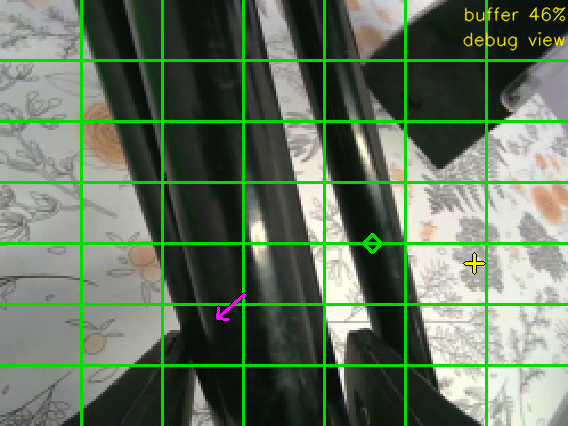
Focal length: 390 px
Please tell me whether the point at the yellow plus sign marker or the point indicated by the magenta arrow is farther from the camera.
the point at the yellow plus sign marker
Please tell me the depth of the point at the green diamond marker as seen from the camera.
9.3 cm
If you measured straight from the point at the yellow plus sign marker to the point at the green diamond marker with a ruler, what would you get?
23.2 cm
